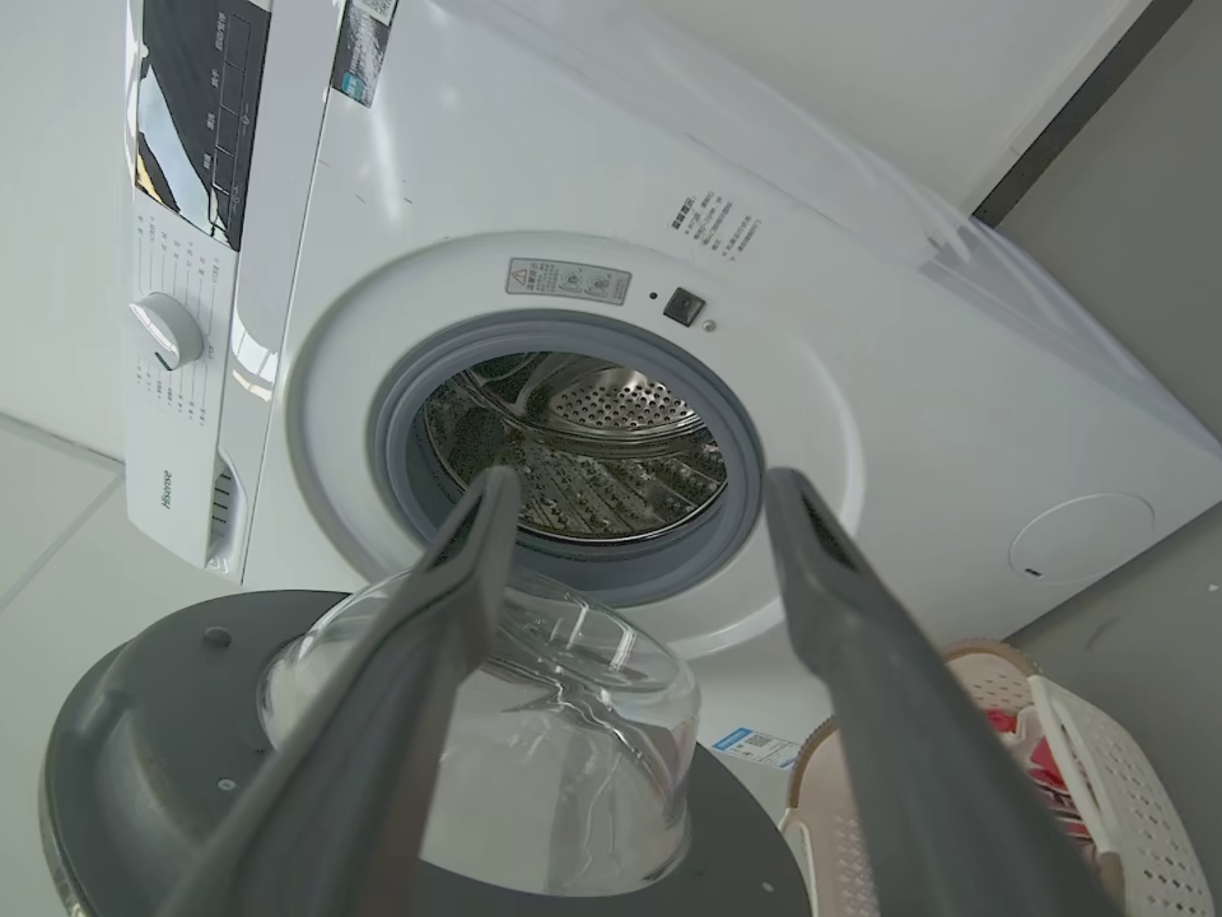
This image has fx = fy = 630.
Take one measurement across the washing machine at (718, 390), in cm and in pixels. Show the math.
True size ≈ 82.5 cm
Edges: (132, 192), (1159, 539)
Apparent size = √((1159 - 132)² + (539 - 192)²) = 1084 px
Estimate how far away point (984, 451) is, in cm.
47.1
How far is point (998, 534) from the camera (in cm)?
52.5
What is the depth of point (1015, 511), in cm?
50.7
